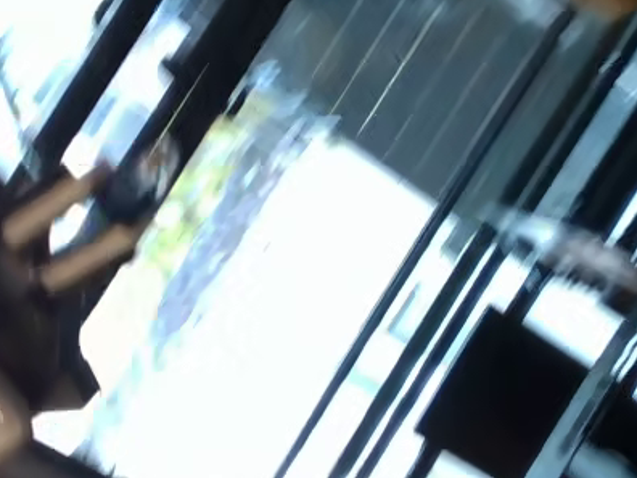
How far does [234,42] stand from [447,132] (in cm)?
80.9

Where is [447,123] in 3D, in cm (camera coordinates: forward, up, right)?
(307.0, 36.5, 40.8)

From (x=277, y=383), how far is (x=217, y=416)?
188mm

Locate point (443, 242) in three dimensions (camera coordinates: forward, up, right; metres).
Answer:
(2.885, -0.010, 0.370)

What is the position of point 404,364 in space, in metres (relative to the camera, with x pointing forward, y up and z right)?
(2.795, -0.360, 0.247)

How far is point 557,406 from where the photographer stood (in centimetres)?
257.3

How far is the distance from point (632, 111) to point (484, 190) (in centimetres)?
50.7

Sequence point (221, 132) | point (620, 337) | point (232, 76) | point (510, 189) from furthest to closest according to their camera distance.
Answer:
point (510, 189) → point (221, 132) → point (232, 76) → point (620, 337)

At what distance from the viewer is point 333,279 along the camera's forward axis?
9.203ft

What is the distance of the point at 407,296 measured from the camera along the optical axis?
284.2cm

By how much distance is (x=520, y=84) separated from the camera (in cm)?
309.0

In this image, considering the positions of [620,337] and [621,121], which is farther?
[621,121]

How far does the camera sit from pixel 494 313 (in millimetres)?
2632

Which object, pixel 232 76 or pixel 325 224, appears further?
pixel 325 224

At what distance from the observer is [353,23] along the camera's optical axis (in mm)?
2743

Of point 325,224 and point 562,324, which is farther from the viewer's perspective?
point 325,224

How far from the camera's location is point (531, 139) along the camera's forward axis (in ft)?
9.95

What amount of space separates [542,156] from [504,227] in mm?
278

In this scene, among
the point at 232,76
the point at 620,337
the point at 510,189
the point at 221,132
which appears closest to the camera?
the point at 620,337

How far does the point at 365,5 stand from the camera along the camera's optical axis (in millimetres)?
2577

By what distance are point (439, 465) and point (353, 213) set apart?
760 millimetres

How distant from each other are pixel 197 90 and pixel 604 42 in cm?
133.8

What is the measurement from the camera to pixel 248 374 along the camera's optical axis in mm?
2721
